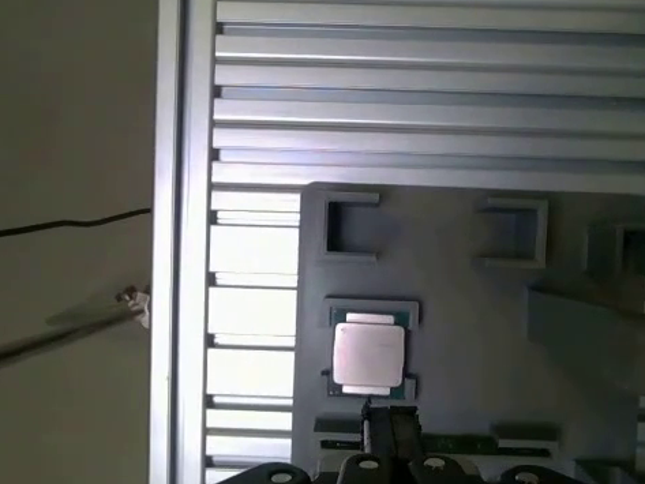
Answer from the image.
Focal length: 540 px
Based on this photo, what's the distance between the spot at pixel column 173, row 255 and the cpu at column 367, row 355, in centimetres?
13.8 centimetres
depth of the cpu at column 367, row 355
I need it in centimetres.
31.9 centimetres
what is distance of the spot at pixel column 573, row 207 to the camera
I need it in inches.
12.9 inches
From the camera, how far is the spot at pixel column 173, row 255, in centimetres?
34.9 centimetres
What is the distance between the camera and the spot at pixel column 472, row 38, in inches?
13.3 inches
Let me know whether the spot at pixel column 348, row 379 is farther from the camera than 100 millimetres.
Yes
